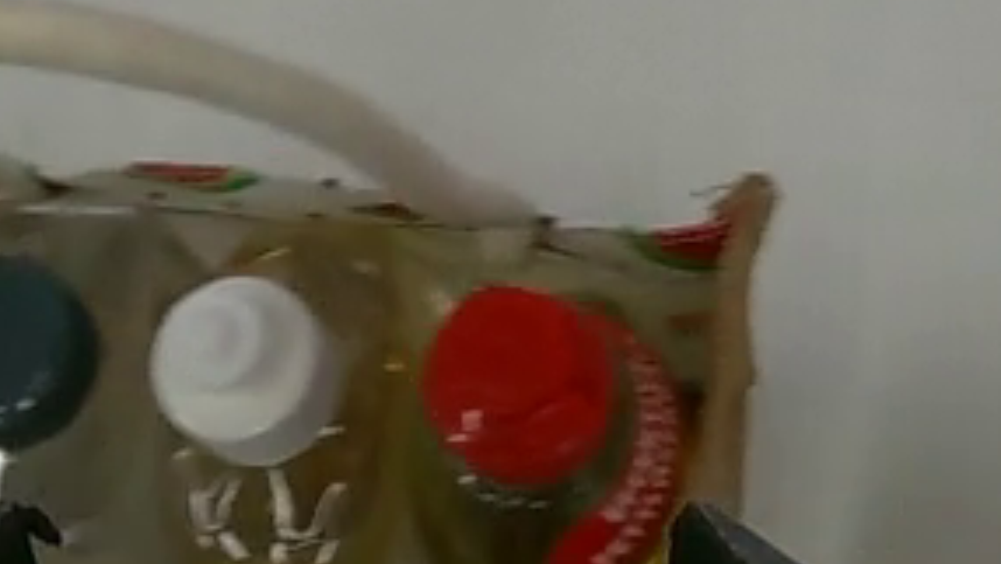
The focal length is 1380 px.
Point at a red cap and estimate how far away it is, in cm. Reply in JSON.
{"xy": [516, 380], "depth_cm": 20.8}
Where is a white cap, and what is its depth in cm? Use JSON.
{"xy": [246, 373], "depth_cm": 23.4}
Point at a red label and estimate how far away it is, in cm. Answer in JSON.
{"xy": [617, 530], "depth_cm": 23.8}
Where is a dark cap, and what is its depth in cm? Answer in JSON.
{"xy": [5, 348], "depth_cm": 25.6}
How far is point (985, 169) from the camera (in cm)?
41.2
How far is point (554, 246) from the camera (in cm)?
27.3
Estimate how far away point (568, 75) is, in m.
0.45
